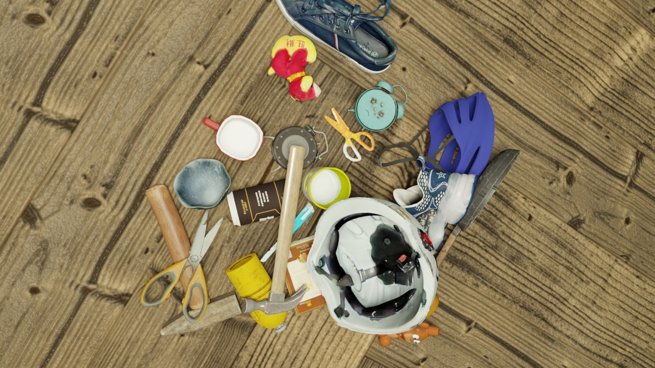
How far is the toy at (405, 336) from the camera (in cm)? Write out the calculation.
Edges: (380, 344), (438, 327)
Actual size parallel to the image plane ≈ 13.0 cm
Size in the image = √((438 − 380)² + (344 − 327)²) = 60 px
Focal length ≈ 470 px
Distance = focal length × actual size / size in the image = 470 × 13.0 / 60 = 101.8 cm
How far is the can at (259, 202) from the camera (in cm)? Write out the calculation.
Edges: (229, 209), (282, 196)
Actual size parallel to the image plane ≈ 11.0 cm
Size in the image = √((282 − 229)² + (209 − 196)²) = 55 px
Distance = focal length × actual size / size in the image = 470 × 11.0 / 55 = 94.0 cm
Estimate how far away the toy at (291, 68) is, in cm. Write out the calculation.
Edges: (295, 35), (295, 100)
Actual size parallel to the image plane ≈ 13.0 cm
Size in the image = 100 − 35 = 65 px
Distance = focal length × actual size / size in the image = 470 × 13.0 / 65 = 94.0 cm
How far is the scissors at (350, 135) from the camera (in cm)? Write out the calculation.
Edges: (324, 116), (372, 150)
Actual size parallel to the image plane ≈ 12.5 cm
Size in the image = √((372 − 324)² + (150 − 116)²) = 59 px
Distance = focal length × actual size / size in the image = 470 × 12.5 / 59 = 99.6 cm
